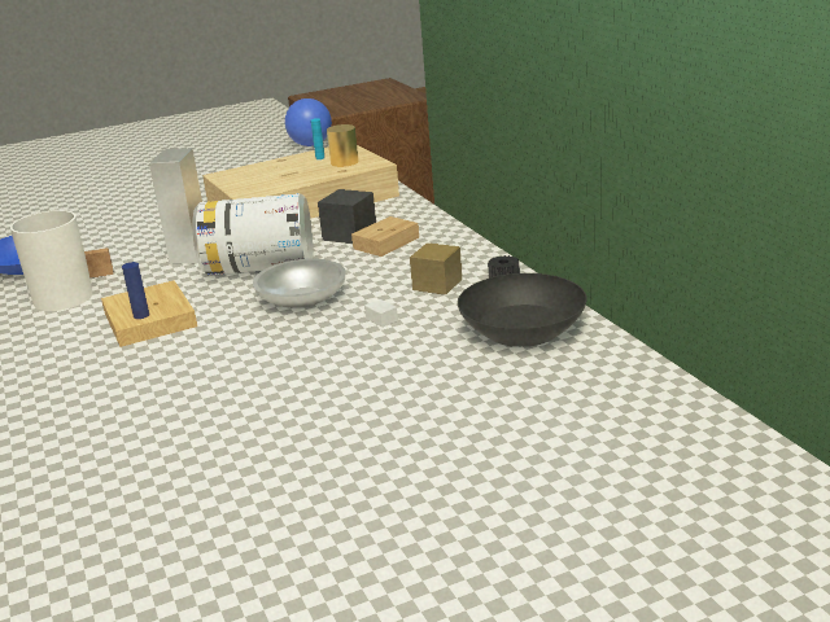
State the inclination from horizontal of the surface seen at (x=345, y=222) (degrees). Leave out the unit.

90

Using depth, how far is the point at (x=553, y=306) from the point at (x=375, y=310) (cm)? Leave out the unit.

15.6

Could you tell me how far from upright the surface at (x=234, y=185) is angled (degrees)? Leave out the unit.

90

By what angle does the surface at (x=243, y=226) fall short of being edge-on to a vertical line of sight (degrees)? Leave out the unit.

35

